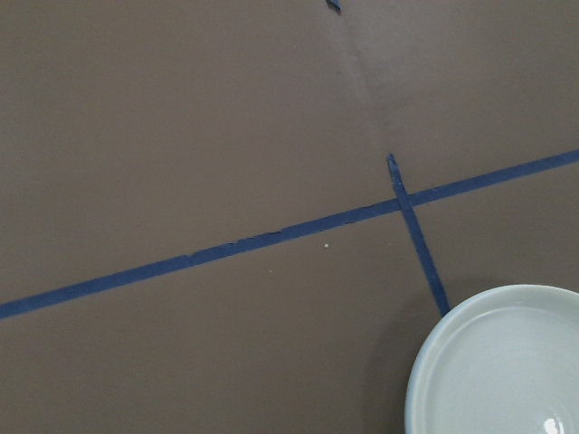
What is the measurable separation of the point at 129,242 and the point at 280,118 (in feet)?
0.472

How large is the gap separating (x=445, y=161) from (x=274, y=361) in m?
0.198

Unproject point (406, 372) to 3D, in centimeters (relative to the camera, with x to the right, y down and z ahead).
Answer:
(8.2, 10.2, 29.6)

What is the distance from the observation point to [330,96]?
33.6 cm

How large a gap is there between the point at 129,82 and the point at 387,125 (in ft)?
0.660

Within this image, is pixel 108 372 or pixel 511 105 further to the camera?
pixel 511 105

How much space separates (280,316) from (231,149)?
12.8cm

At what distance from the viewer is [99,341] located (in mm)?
286

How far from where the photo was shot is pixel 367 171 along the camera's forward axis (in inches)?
12.78

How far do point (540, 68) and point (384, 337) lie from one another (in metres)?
0.260

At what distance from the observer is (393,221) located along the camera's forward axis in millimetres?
318

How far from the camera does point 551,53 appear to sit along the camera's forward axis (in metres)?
0.359

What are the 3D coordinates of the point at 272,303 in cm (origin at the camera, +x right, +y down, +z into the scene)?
(-1.1, 5.5, 29.9)

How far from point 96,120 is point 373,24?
0.233m

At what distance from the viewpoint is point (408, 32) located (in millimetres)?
353

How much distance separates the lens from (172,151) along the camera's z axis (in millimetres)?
316

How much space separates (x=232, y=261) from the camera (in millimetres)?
303

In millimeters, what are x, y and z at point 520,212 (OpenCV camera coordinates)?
(178, -9, 326)

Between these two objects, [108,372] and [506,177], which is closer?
[108,372]

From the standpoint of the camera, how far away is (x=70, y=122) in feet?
1.031
